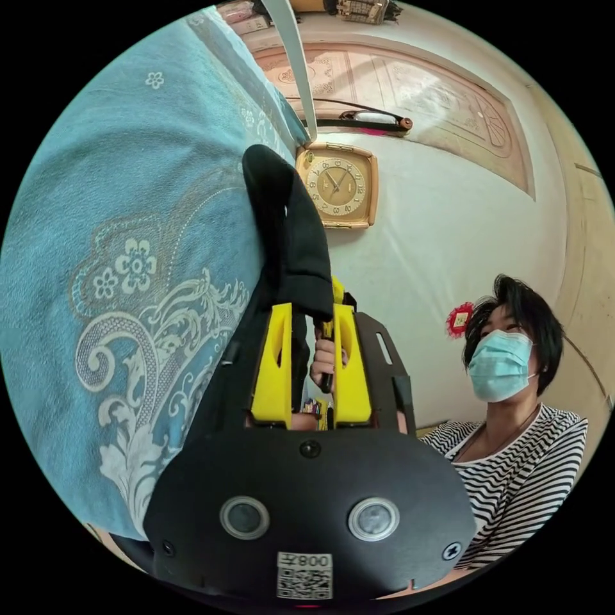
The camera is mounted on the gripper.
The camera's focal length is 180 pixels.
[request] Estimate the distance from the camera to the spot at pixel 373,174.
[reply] Somewhere near 74.7 cm.
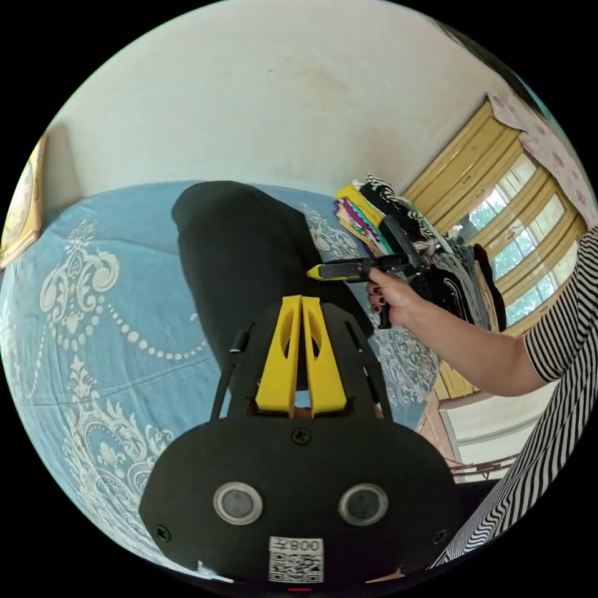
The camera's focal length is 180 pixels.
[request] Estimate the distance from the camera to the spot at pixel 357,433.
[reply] Somewhere near 4.7 cm.
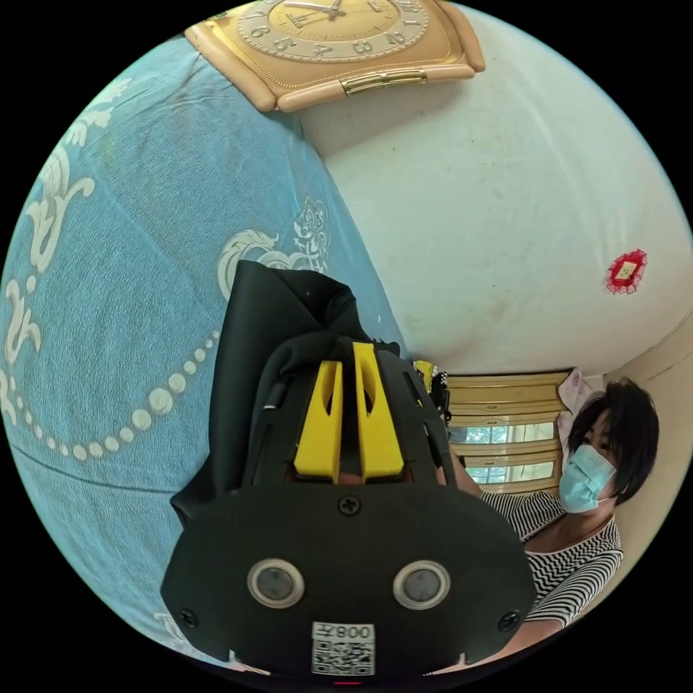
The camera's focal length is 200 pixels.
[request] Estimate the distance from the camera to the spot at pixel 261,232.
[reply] Somewhere near 23.6 cm.
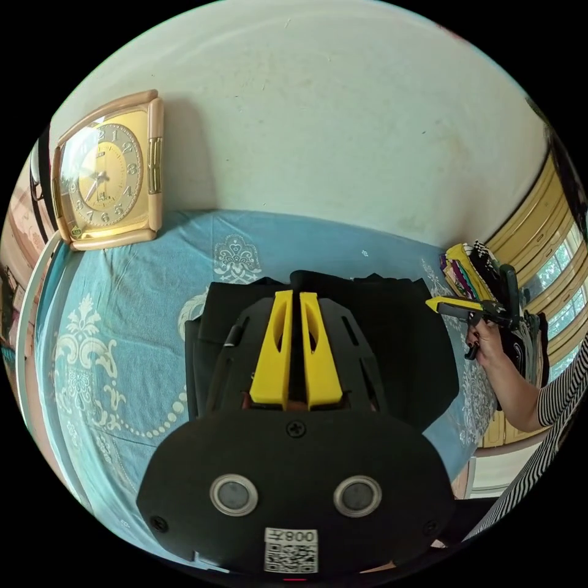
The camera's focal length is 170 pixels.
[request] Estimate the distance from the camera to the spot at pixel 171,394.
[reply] Somewhere near 24.9 cm.
